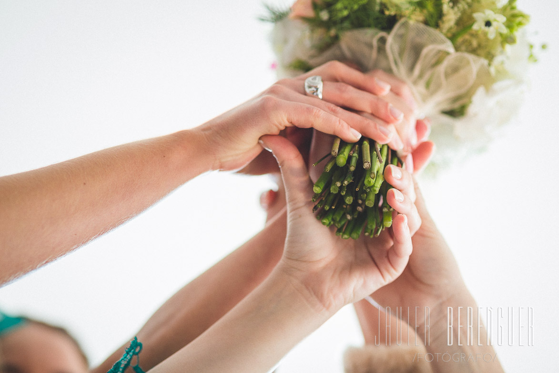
A grasp on the bundle of stems at (x=354, y=188) requires a jaw opening of about 6 cm.
